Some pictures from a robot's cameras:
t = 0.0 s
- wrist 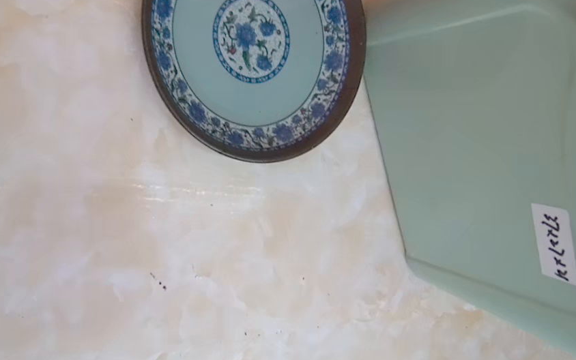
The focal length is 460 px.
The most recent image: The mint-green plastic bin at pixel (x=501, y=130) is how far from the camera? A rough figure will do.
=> roughly 24cm
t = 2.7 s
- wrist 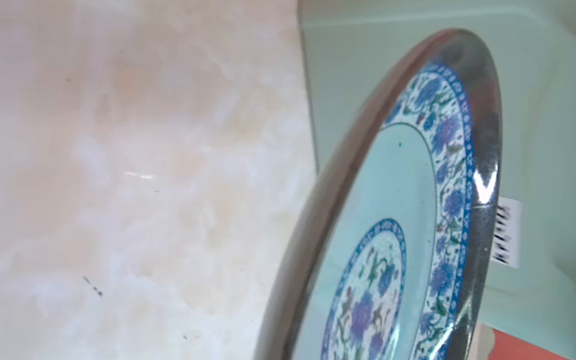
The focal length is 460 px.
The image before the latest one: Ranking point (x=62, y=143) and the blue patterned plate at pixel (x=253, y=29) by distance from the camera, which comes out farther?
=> the blue patterned plate at pixel (x=253, y=29)
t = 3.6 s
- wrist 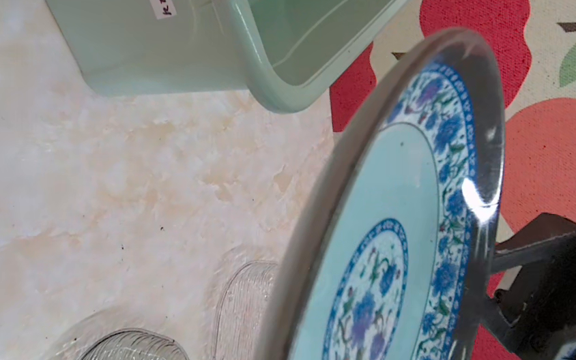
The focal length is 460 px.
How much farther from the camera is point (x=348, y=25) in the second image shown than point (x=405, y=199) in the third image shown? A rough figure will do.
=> 14cm
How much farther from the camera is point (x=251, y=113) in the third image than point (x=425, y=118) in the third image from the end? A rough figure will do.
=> 24cm
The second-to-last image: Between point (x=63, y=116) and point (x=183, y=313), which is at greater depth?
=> point (x=183, y=313)
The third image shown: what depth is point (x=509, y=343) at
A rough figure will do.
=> roughly 23cm
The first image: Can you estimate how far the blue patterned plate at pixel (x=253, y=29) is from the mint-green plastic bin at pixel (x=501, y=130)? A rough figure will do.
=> roughly 16cm
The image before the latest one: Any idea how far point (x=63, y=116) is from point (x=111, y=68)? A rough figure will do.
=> roughly 3cm
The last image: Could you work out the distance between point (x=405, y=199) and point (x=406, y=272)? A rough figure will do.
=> roughly 3cm
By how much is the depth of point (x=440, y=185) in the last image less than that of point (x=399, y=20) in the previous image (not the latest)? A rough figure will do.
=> 10cm
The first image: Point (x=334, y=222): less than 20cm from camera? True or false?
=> false
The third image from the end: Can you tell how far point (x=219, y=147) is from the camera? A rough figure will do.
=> roughly 27cm
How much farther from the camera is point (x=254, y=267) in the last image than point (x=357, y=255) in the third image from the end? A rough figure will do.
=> 19cm
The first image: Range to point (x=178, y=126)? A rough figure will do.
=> roughly 28cm
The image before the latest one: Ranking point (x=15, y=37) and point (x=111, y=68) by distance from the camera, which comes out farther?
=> point (x=111, y=68)
